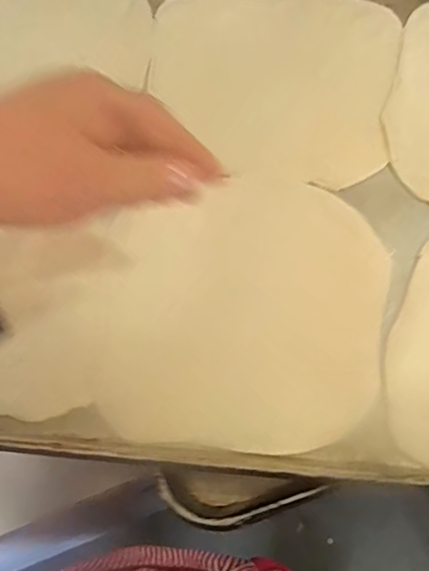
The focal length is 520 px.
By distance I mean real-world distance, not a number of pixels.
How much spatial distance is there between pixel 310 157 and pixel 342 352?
0.491 ft

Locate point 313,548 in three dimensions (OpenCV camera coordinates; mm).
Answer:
(241, 644, 1163)

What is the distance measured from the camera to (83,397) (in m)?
0.34

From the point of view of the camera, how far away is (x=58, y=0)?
48.7cm

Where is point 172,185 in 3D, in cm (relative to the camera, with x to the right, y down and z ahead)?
(-2.0, -4.6, 27.1)

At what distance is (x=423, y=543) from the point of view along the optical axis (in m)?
1.14

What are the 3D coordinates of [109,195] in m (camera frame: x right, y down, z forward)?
(-0.049, -0.038, 0.255)

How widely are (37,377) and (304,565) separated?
1073 millimetres

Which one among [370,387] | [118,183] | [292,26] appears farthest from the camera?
[292,26]

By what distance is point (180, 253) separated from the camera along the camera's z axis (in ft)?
1.20

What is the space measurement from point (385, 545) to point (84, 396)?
1.10 m

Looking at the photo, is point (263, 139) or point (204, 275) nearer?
point (204, 275)

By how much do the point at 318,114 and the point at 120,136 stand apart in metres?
0.22

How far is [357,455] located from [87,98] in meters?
0.24

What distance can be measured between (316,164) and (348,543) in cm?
107.3

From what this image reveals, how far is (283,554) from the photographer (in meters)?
1.16

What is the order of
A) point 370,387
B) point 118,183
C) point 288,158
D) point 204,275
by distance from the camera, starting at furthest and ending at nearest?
point 288,158 → point 204,275 → point 370,387 → point 118,183

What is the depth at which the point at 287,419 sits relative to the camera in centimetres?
32.6

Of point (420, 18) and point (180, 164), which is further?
point (420, 18)

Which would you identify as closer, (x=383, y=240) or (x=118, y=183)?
(x=118, y=183)

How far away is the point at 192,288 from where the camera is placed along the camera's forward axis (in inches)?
14.17

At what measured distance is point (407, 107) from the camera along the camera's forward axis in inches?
16.35

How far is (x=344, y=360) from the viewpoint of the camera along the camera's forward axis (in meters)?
0.34
